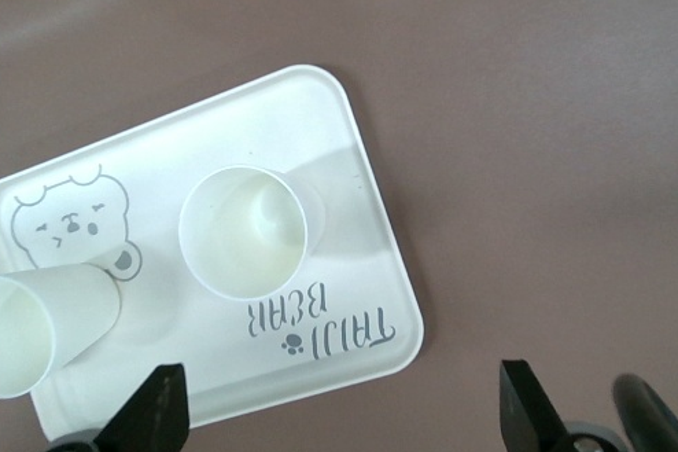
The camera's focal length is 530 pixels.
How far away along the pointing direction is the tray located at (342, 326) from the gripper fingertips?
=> Moving straight along its axis, the tool tip reaches the level of the tray located at (342, 326) after 20.7 cm.
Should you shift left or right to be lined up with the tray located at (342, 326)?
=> In this image, the tray located at (342, 326) sits on the gripper's left.
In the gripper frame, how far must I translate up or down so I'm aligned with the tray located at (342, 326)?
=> In the end effector's frame, the vertical correction needed to align with the tray located at (342, 326) is 7.1 cm down.
